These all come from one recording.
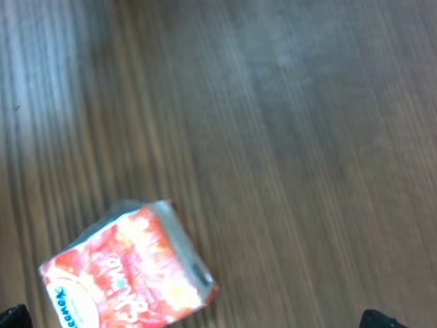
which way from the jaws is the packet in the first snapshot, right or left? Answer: Left
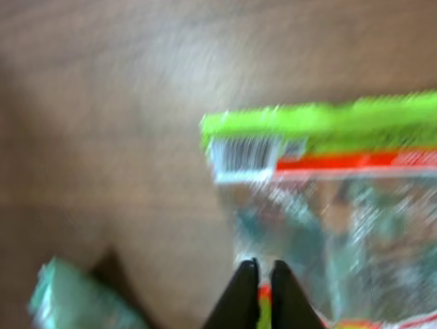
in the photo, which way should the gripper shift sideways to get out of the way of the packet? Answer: Left
